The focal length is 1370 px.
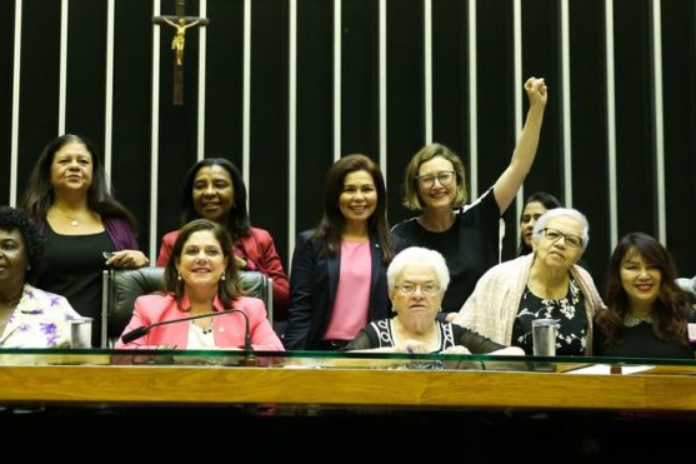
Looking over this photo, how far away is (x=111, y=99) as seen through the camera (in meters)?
6.54

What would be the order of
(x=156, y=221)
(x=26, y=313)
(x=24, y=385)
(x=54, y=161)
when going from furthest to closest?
(x=156, y=221), (x=54, y=161), (x=26, y=313), (x=24, y=385)

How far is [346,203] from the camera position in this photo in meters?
4.38

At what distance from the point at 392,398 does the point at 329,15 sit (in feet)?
14.7

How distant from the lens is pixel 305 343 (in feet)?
14.0

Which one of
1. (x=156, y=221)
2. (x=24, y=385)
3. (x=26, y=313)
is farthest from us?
(x=156, y=221)

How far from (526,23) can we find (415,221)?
8.42ft

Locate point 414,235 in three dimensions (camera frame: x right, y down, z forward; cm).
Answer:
(22, 1, 452)

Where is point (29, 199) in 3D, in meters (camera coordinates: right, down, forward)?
(-1.05, -0.11, 4.47)

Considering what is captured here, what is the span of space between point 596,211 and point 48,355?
14.9ft

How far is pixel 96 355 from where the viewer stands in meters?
2.49

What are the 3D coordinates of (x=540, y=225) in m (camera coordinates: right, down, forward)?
(0.56, -0.02, 4.02)

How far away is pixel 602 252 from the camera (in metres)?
6.60

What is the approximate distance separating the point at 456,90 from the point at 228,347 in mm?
3474

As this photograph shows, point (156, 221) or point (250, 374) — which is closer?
point (250, 374)

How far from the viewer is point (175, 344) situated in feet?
11.3

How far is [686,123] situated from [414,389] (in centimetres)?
455

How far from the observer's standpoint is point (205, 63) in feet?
21.9

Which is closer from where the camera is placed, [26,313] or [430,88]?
[26,313]

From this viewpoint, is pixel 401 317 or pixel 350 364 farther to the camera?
pixel 401 317

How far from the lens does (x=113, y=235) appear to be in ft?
14.5

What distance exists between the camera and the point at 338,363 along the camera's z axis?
256 centimetres

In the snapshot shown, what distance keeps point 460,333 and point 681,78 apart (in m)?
3.59
